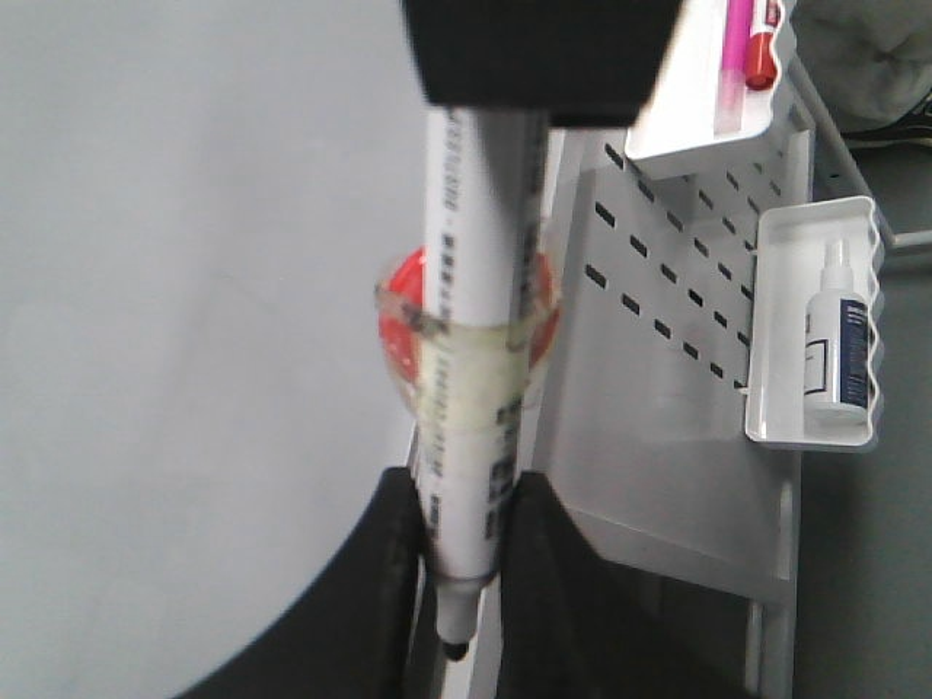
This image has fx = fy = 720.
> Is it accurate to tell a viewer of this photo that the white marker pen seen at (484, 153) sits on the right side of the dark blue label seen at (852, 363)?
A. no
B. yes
A
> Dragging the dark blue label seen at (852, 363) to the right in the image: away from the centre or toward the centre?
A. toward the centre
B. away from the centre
B
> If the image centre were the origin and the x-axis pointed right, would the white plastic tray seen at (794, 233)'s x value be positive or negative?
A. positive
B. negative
A
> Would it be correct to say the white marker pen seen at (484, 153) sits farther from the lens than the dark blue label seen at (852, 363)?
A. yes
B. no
B
